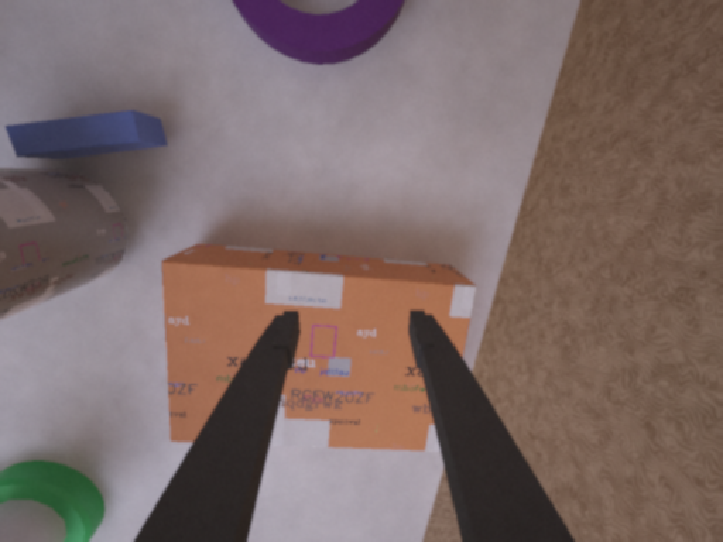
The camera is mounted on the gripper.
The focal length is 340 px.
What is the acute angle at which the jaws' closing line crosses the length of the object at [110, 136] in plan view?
7°
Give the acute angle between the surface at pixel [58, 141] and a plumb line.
89°
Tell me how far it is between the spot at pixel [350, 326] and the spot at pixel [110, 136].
7 in
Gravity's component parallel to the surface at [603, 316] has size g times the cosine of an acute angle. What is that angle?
0°
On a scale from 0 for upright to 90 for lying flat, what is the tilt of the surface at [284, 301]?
90°
